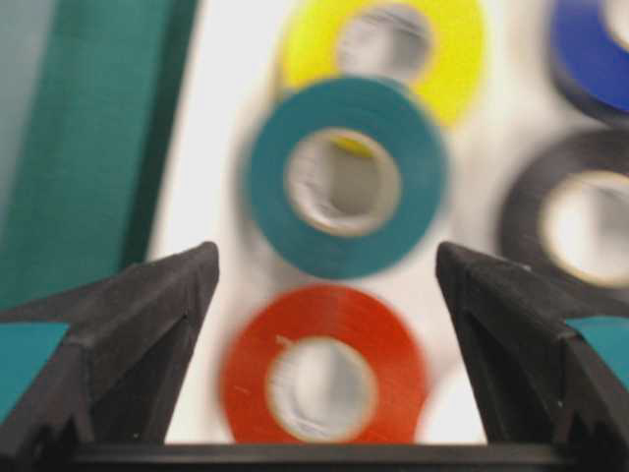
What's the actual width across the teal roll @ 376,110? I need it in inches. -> About 2.7 in, judging by the image.
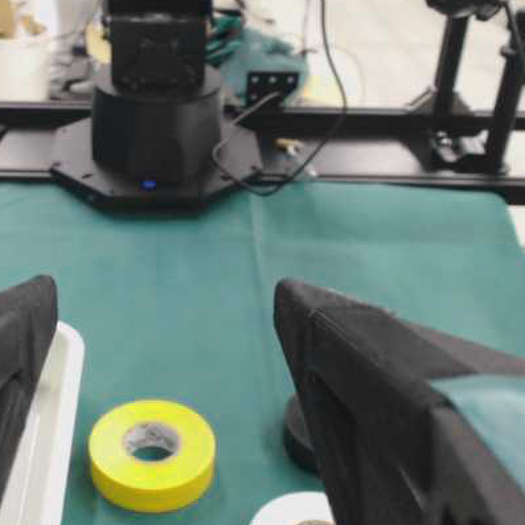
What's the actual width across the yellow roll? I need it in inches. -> About 2.8 in, judging by the image.
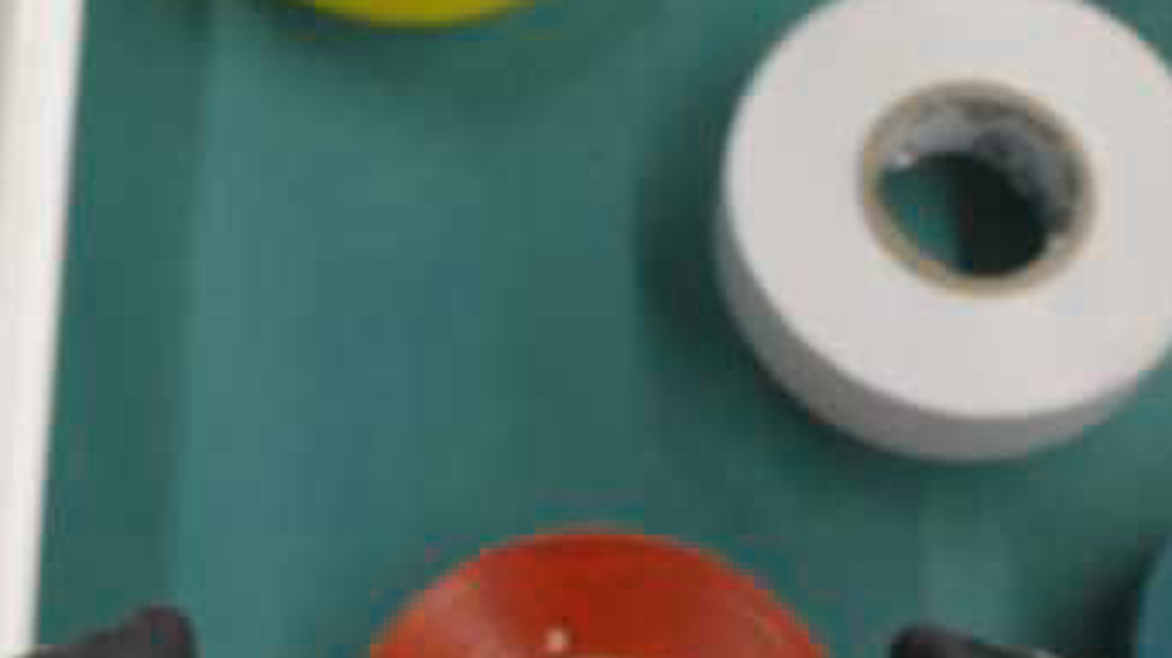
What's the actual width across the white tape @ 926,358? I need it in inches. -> About 3.0 in, judging by the image.
